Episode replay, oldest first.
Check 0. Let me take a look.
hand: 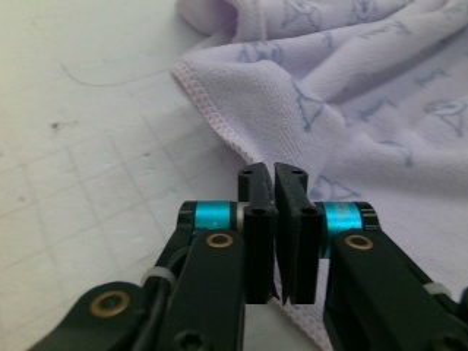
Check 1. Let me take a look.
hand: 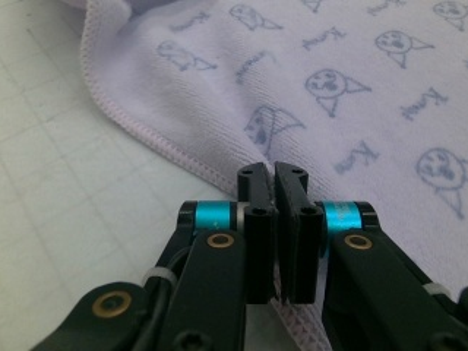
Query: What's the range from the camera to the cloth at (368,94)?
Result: About 159mm.
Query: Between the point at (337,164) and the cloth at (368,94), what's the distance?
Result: About 55mm.
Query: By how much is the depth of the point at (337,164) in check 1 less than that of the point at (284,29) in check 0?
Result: 59mm.
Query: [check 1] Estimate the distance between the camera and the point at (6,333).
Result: About 92mm.
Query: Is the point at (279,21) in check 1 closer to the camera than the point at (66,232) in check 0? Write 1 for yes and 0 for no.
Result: 0
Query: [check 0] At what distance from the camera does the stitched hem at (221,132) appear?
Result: About 132mm.
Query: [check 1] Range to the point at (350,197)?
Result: About 113mm.
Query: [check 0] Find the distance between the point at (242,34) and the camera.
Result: About 177mm.
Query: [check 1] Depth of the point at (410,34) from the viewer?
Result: About 182mm.
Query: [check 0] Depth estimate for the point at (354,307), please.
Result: About 61mm.
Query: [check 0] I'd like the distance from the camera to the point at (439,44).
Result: About 206mm.
